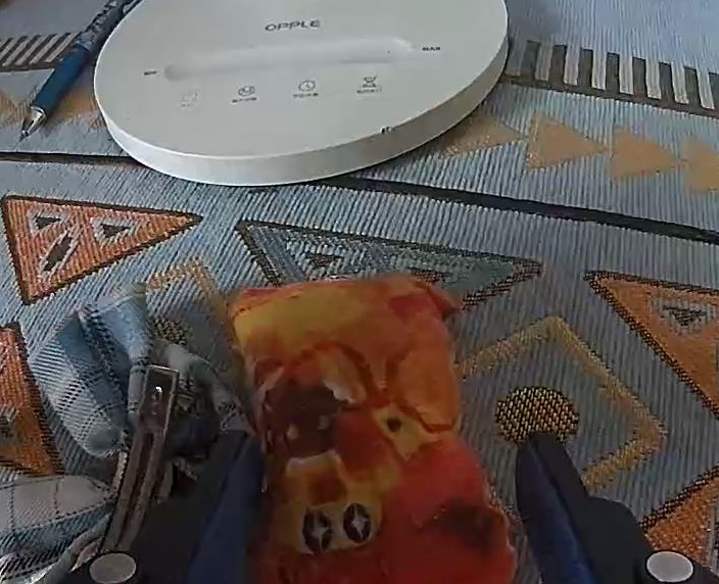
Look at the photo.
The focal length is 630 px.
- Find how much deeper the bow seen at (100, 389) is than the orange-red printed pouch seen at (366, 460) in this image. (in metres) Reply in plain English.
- The additional distance from the camera to the bow seen at (100, 389), beyond the orange-red printed pouch seen at (366, 460), is 0.023 m.
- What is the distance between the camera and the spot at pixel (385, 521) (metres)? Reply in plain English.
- In this image, the depth of the spot at pixel (385, 521) is roughly 0.111 m.
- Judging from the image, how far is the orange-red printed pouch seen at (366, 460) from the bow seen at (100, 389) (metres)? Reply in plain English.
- As the crow flies, the orange-red printed pouch seen at (366, 460) to the bow seen at (100, 389) is 0.067 m.
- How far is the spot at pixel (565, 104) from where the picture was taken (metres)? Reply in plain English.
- Measured from the camera, the spot at pixel (565, 104) is 0.201 m away.
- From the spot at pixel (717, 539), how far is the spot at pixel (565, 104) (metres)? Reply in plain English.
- The actual distance between the spot at pixel (717, 539) and the spot at pixel (565, 104) is close to 0.147 m.
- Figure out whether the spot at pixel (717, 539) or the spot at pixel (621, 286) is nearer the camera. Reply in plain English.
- When the spot at pixel (621, 286) and the spot at pixel (717, 539) are compared by distance to the camera, the closer is the spot at pixel (717, 539).
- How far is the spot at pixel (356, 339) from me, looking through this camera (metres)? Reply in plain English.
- From where the picture was taken, the spot at pixel (356, 339) is about 0.132 m away.
